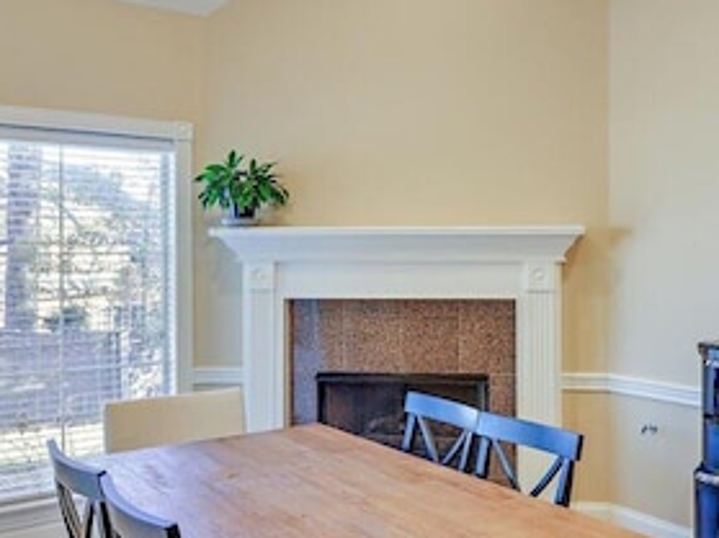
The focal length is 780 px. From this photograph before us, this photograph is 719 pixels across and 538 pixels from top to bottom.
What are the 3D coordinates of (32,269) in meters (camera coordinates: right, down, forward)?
(-1.49, 0.00, 3.96)

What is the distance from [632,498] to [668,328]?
2.81 feet

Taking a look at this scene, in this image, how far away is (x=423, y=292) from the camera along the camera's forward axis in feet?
12.5

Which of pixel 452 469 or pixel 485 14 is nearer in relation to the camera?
pixel 452 469

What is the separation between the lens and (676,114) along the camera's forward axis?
327 cm

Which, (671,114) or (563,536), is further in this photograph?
(671,114)

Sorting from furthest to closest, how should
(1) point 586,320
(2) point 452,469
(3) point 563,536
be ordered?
(1) point 586,320 → (2) point 452,469 → (3) point 563,536

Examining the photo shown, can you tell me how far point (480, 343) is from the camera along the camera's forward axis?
3798mm

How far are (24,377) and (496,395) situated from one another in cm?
222

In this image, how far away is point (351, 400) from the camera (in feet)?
13.5

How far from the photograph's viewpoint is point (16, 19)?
3861 millimetres

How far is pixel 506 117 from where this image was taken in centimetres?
373

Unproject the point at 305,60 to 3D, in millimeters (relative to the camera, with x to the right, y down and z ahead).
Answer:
(-251, -1079, 4098)

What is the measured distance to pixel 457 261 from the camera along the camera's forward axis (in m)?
3.74

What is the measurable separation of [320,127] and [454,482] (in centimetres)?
231

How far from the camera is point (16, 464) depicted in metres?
3.92

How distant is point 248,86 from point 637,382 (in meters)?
2.49

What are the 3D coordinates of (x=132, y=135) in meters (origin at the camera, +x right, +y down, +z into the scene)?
(-1.10, -0.67, 4.13)

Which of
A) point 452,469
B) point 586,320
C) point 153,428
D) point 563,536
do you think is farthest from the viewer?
point 586,320

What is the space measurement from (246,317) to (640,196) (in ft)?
6.79

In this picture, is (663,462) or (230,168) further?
(230,168)

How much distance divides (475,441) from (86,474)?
1253 mm

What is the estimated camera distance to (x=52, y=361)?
4.01m
